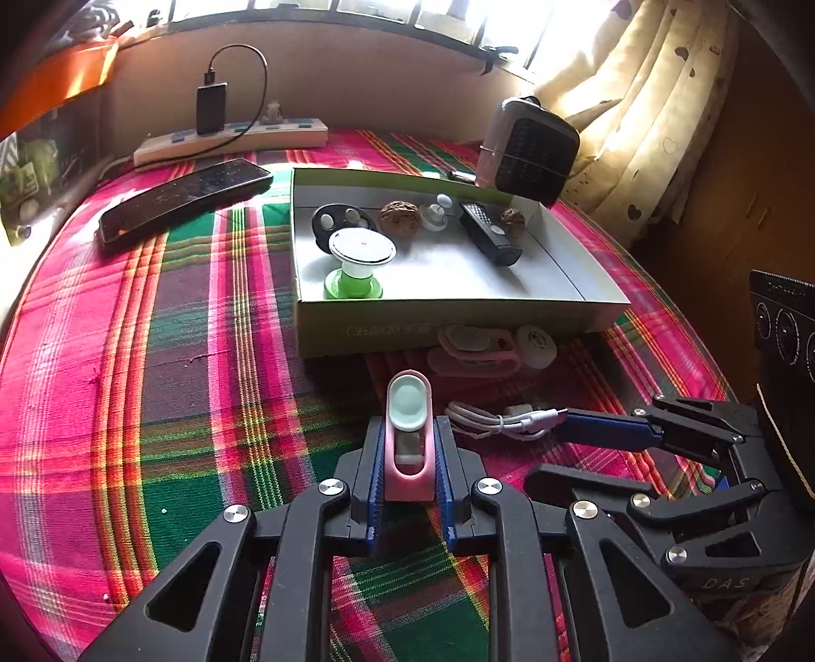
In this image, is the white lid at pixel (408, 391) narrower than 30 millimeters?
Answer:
Yes.
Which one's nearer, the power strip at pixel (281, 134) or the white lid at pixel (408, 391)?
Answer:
white lid
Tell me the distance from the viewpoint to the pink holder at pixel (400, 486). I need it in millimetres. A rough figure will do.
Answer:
101
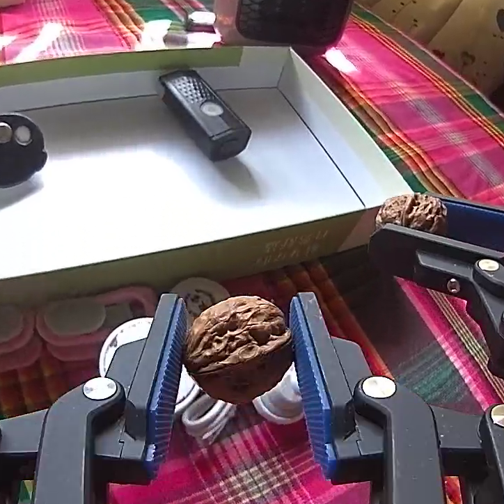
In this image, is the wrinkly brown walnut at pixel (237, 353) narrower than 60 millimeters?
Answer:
Yes.
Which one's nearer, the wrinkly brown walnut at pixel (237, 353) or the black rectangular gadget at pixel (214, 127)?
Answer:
wrinkly brown walnut
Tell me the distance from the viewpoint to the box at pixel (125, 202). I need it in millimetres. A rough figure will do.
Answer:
211
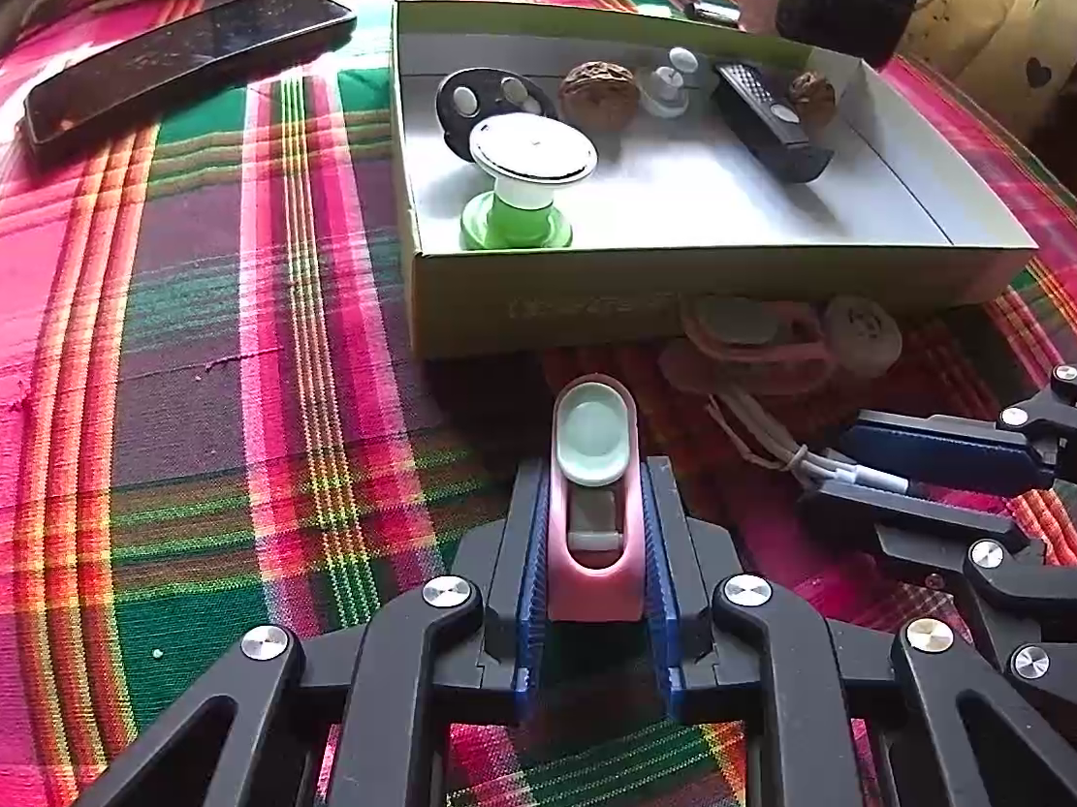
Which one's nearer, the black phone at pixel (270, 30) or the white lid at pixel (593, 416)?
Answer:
white lid
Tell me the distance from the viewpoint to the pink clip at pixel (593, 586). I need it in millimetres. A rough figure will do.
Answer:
101
